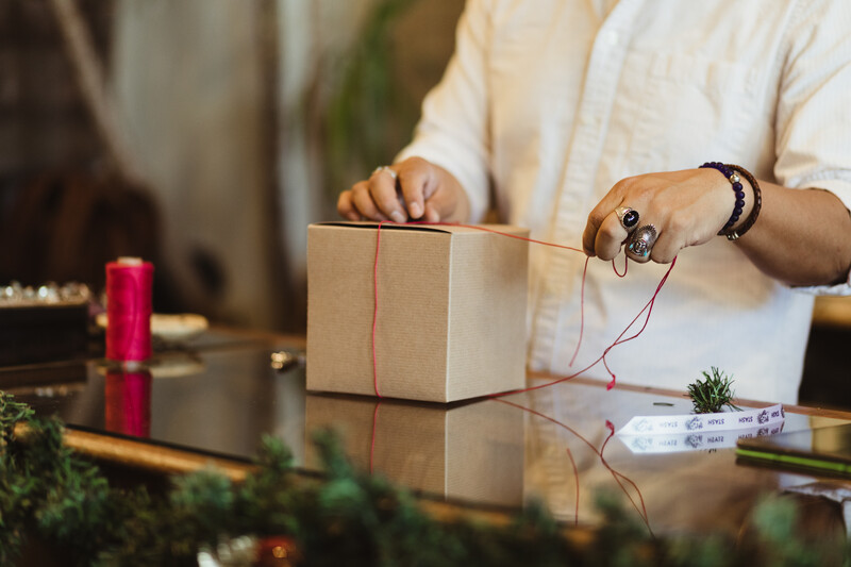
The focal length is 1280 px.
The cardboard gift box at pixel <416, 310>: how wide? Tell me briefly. Roughly 0.147 meters.
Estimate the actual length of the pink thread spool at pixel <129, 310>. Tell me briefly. That's around 0.101 meters.
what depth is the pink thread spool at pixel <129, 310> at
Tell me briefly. That's 1.251 meters.
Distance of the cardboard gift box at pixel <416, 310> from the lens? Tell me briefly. The cardboard gift box at pixel <416, 310> sits about 1.058 meters away.
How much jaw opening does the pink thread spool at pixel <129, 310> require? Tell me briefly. Best guess: 0.043 meters.
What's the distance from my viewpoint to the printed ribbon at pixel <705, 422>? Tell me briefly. 0.976 meters.
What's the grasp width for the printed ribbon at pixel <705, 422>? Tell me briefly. 0.013 meters, roughly.
